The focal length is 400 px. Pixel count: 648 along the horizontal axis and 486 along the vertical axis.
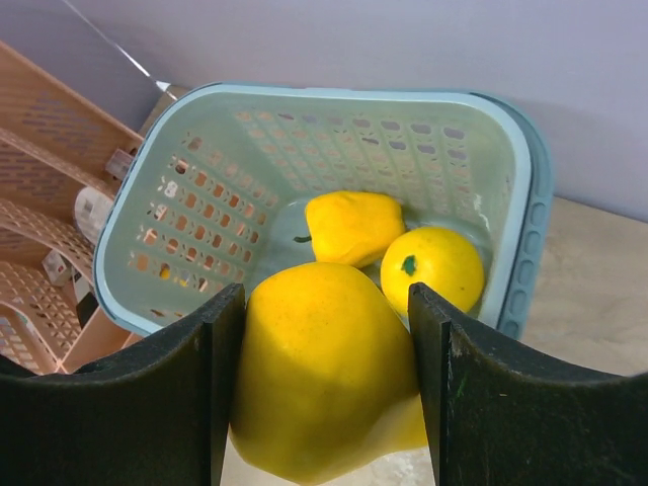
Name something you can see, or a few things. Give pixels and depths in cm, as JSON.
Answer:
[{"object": "light-blue basket", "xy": [527, 204], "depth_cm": 19.1}]

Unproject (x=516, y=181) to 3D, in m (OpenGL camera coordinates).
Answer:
(0.091, 0.033, -0.194)

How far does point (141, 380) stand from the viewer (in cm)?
6.7

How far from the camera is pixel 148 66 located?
0.608 meters

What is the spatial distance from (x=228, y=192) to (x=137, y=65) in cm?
38.9

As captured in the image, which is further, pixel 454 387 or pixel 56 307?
pixel 56 307

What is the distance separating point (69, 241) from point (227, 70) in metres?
0.292

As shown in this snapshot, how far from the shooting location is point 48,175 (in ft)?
1.733

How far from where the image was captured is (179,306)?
13.27 inches

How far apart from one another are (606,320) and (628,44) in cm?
20.6

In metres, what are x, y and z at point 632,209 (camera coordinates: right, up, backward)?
(0.248, 0.032, -0.323)

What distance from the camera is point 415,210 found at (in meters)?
0.369

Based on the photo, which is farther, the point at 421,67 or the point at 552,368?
the point at 421,67

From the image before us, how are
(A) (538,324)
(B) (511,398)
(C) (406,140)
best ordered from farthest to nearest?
(A) (538,324)
(C) (406,140)
(B) (511,398)

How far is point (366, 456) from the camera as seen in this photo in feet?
0.389

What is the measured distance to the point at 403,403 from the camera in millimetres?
124

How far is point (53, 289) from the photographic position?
54.9 centimetres

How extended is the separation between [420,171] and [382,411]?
22.9 centimetres
